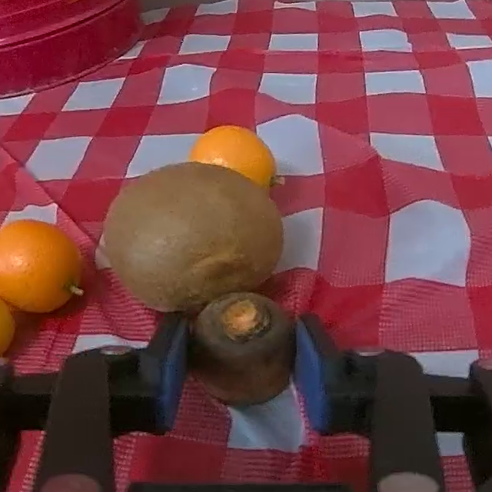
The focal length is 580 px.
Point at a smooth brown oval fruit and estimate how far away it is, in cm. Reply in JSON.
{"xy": [189, 232], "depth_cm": 16.5}
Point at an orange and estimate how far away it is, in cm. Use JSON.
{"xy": [31, 264], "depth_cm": 17.9}
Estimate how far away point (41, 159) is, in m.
0.278
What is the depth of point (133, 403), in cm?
9.1
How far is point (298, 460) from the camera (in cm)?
14.2
